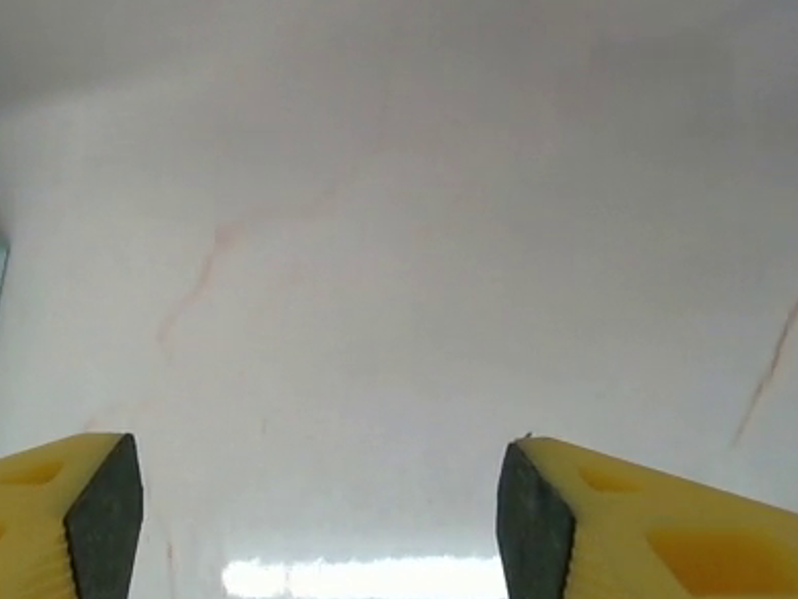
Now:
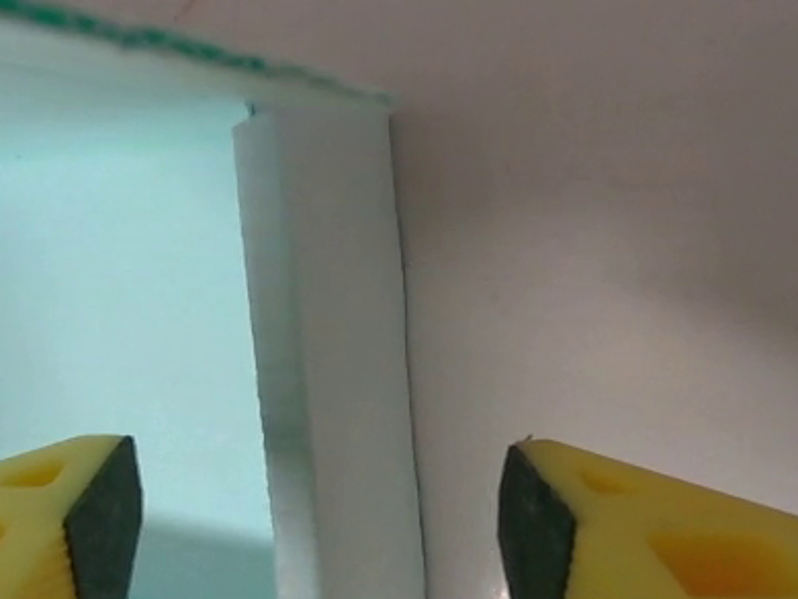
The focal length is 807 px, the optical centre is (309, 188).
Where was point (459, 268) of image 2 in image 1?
out of view
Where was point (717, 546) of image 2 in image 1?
on the gripper
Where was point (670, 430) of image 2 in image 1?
[15, 90]
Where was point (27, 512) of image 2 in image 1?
on the gripper
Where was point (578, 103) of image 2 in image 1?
out of view
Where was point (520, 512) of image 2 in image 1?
on the gripper
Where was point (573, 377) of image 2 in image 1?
out of view
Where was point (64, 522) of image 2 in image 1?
on the gripper
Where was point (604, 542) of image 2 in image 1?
on the gripper
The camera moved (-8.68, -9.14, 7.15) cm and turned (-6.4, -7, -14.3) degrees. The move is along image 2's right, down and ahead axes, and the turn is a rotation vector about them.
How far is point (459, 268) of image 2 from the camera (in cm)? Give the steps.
In image 1: out of view, so can't triangulate
Depth ≈ 12.9 cm
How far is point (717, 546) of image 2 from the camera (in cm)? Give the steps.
In image 1: it moves with the camera, so can't triangulate
Depth ≈ 7.0 cm
